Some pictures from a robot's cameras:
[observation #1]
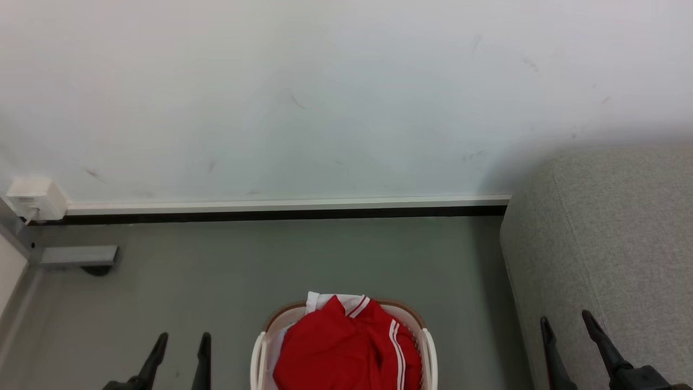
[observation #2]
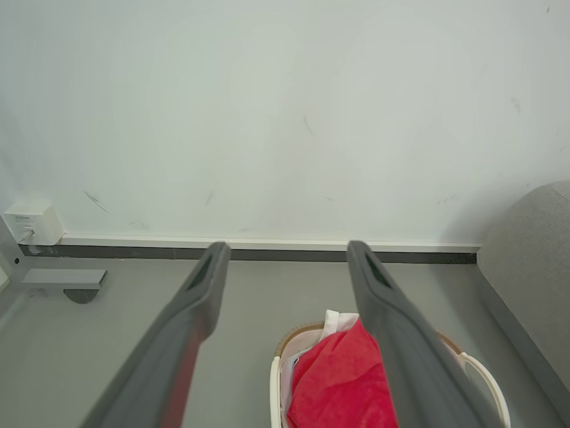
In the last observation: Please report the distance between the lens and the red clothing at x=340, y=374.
15.7 in

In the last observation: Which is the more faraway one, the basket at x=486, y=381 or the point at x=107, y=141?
the point at x=107, y=141

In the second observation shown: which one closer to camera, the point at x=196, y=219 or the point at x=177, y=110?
the point at x=177, y=110

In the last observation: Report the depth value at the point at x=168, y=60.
20.5 in

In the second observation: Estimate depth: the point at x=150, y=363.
2.4 in

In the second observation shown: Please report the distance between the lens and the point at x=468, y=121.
23.9 in

